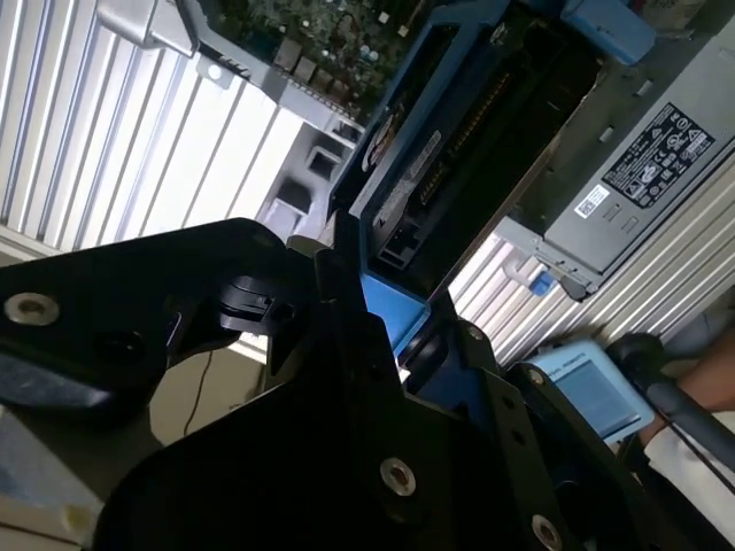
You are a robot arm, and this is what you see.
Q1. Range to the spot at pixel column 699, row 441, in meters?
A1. It's roughly 0.562 meters from the lens.

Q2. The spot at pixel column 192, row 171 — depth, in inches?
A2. Maybe 19.4 inches.

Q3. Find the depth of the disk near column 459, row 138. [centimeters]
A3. It's roughly 12.3 centimeters from the lens.

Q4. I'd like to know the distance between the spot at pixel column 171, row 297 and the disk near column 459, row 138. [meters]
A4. Best guess: 0.084 meters.

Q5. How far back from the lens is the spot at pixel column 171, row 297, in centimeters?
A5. The depth is 8.1 centimeters.

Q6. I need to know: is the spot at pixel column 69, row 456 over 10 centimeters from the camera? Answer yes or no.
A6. no

